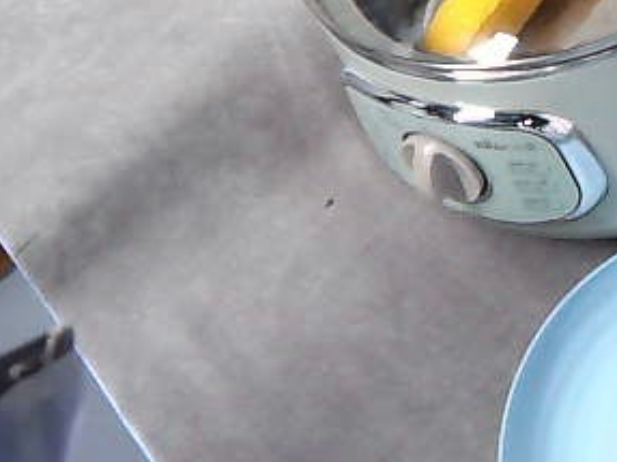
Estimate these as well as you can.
Q: Looking at this photo, what's the depth of the spot at (471, 69)? Reply in plain English.
A: The spot at (471, 69) has a depth from the camera of 34.7 centimetres.
Q: The spot at (246, 218) and the spot at (471, 69): distance? Reply in plain English.
A: Measured point to point, the spot at (246, 218) and the spot at (471, 69) are 23.3 centimetres apart.
Q: Length of the straight line joining the spot at (237, 46) and the spot at (190, 160)? Reply in plain English.
A: The segment joining the spot at (237, 46) and the spot at (190, 160) has a length of 9.1 centimetres.
Q: Given the spot at (158, 228) and the spot at (347, 344), return the one closer to the camera. Reply in plain English.
A: Out of the spot at (158, 228) and the spot at (347, 344), closest to the camera is the spot at (347, 344).
Q: I want to know how far the spot at (170, 203) is from the camera. Reply in plain English.
A: The photo places the spot at (170, 203) at a depth of 58.9 centimetres.
Q: Report the point-to-point distance between the spot at (170, 203) and the spot at (158, 228). Reply in plain English.
A: Between the spot at (170, 203) and the spot at (158, 228), the distance is 1.8 centimetres.
